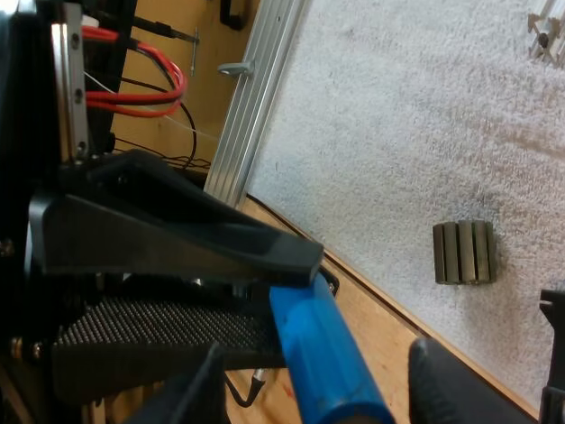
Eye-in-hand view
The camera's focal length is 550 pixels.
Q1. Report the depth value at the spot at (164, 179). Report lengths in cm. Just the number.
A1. 17.8

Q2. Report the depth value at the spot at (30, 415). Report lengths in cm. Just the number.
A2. 17.4

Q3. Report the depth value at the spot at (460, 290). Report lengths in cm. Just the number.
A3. 40.4

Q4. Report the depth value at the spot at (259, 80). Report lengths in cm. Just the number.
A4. 66.3

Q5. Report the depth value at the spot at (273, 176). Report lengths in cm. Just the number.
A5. 63.2

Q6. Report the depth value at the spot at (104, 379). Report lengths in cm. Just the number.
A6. 15.9

